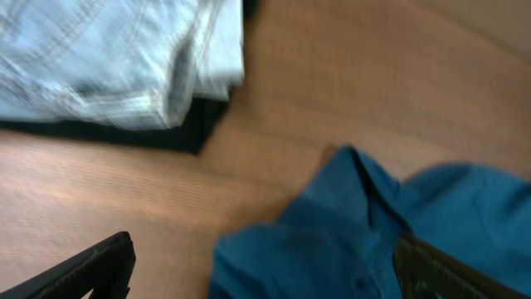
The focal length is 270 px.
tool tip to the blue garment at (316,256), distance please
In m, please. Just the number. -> 0.185
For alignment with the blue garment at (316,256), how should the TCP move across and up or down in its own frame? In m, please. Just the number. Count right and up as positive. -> (0.049, -0.134)
